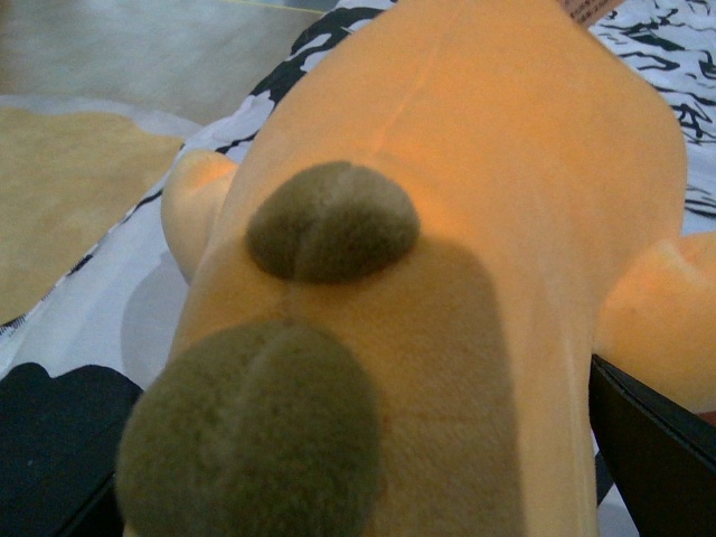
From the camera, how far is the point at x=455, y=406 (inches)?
2.4
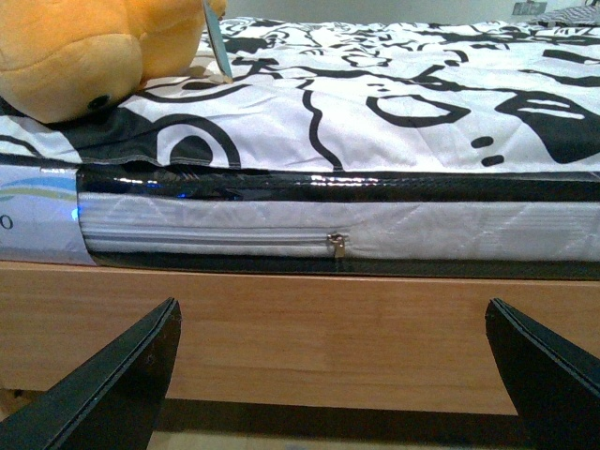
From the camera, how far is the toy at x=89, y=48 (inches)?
10.1
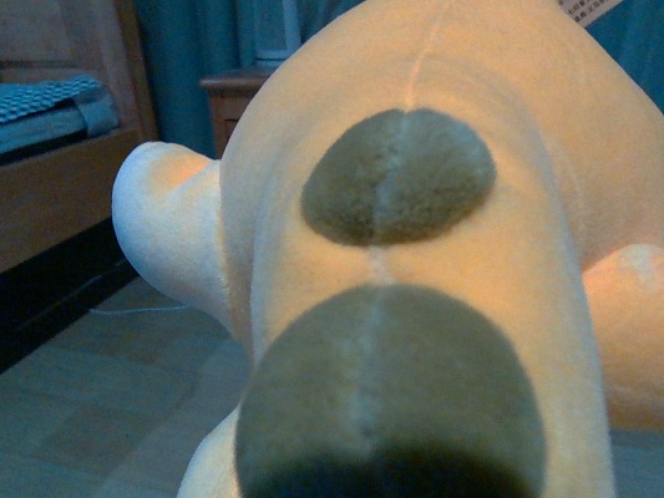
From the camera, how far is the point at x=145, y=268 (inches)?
5.1
